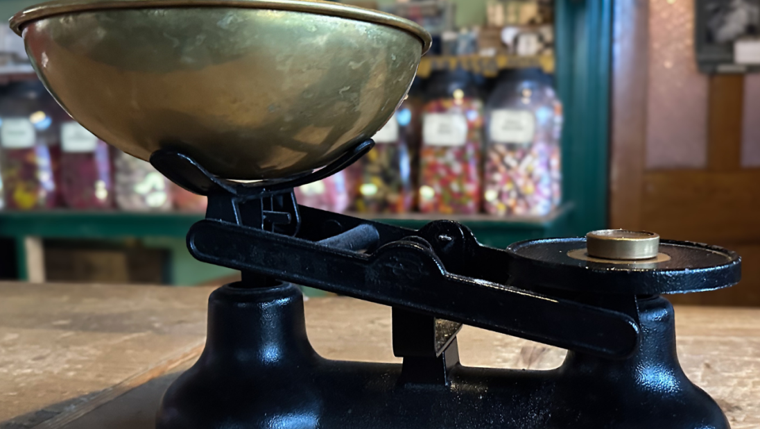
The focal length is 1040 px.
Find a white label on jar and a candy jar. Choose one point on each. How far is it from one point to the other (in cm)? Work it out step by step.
White label on jar: at (512, 126), depth ≈ 166.3 cm
Candy jar: at (521, 145), depth ≈ 167.3 cm
Offset across the image ≈ 3.4 cm
Depth offset = 167.3 − 166.3 = 1.0 cm
Distance = √(offset across the image² + depth offset²) = √(3.4² + 1.0²) = 3.5 cm
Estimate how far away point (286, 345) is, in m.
0.921
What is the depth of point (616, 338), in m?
0.852
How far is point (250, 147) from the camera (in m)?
0.878
